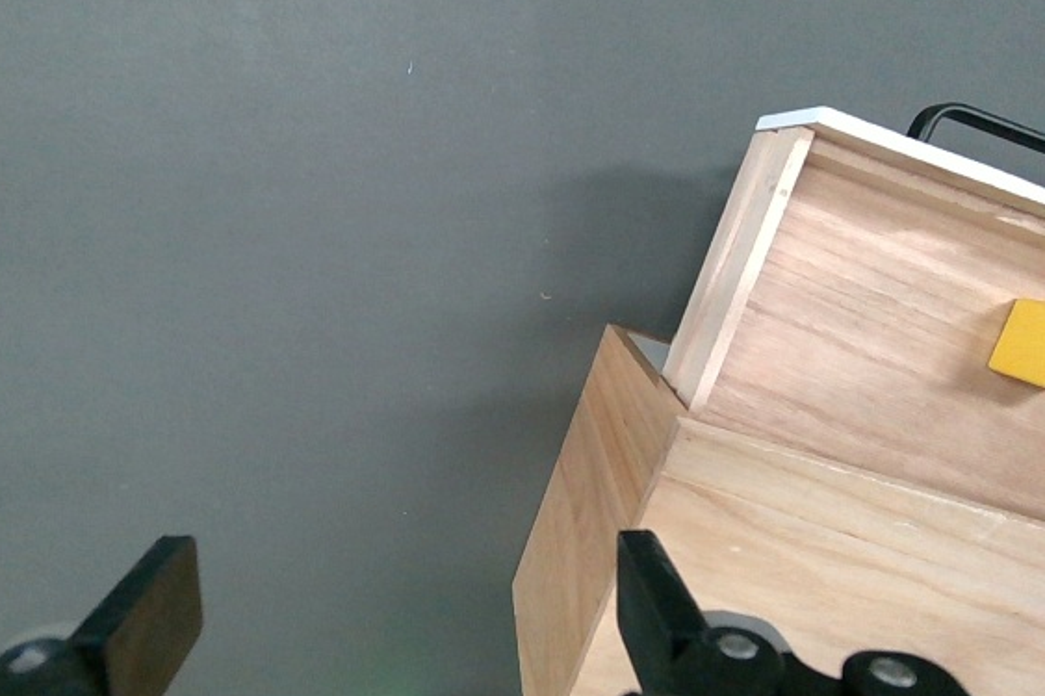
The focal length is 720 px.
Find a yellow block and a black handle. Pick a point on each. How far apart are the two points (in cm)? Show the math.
Yellow block: at (1018, 357), depth ≈ 46.2 cm
Black handle: at (960, 114), depth ≈ 42.4 cm
Difference across the image ≈ 16.1 cm
Depth difference = 46.2 - 42.4 = 3.8 cm
Total distance = sqrt(difference across the image^2 + depth difference^2) = sqrt(16.1^2 + 3.8^2) = 16.5 cm
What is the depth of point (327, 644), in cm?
67.7
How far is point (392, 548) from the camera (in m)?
0.65
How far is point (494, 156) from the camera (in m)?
0.56
